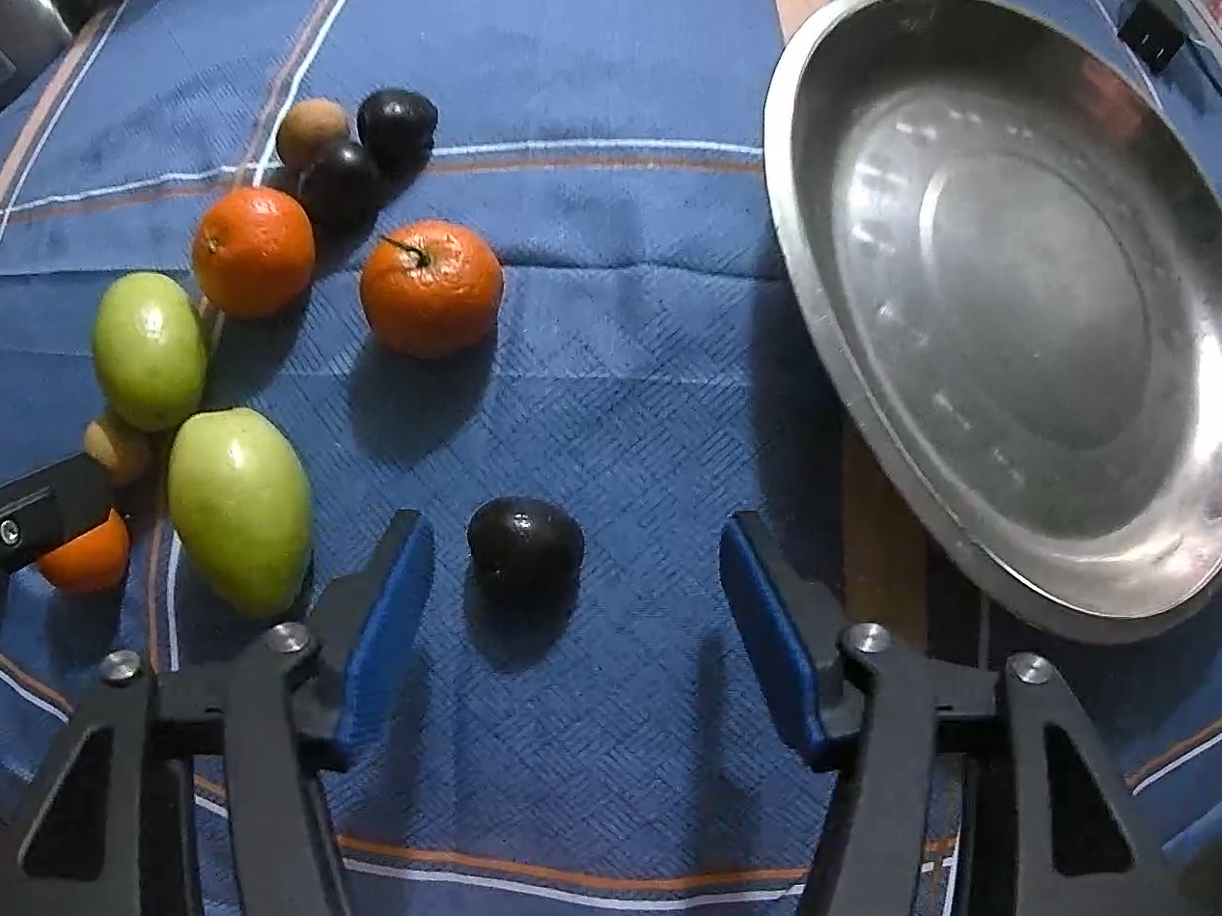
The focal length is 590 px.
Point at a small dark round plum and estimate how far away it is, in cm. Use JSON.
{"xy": [528, 545], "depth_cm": 12.5}
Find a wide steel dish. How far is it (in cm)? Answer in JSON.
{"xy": [1021, 276], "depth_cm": 15.5}
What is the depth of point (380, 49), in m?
0.201
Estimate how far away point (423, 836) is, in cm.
11.7
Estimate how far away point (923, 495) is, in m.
0.107
